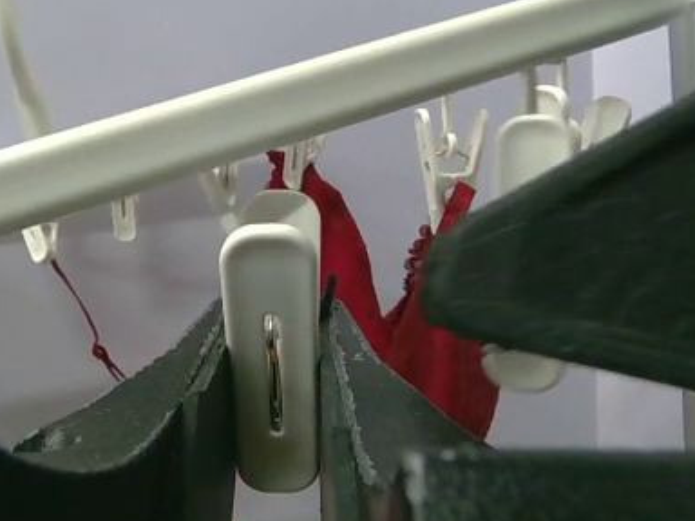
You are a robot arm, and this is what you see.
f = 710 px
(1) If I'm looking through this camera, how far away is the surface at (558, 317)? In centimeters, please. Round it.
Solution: Close to 8 cm.
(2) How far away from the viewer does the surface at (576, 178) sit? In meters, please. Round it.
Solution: About 0.08 m from the camera.
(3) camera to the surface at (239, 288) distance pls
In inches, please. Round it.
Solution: Looks like 5 in.
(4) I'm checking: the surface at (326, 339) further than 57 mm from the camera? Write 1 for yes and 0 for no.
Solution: 1
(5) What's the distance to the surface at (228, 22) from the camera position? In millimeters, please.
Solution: Estimated at 509 mm.
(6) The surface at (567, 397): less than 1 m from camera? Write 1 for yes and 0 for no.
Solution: 1
